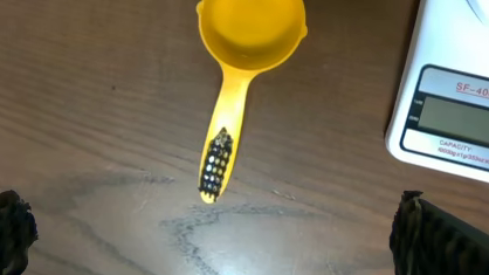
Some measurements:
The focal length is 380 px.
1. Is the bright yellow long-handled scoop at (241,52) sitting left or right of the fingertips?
Right
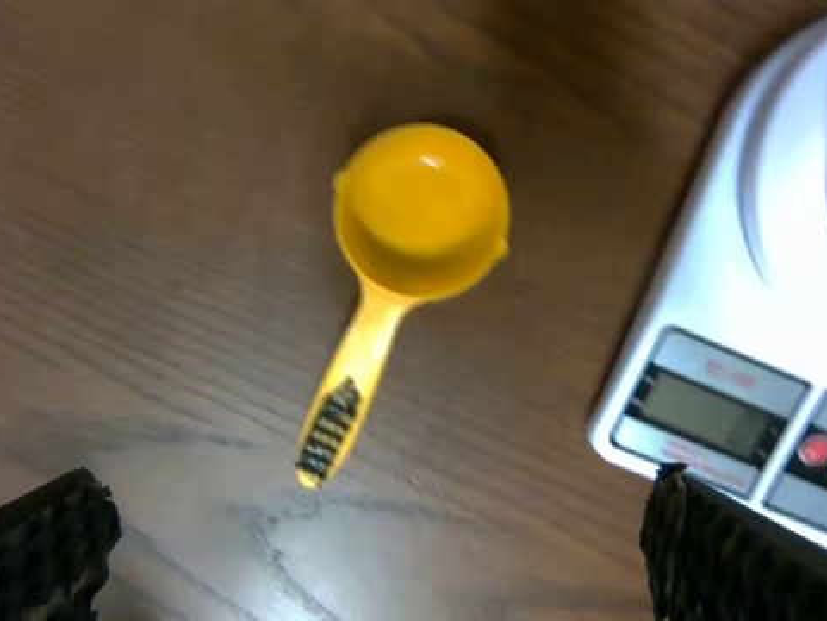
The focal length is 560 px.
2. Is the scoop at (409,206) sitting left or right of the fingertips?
Right
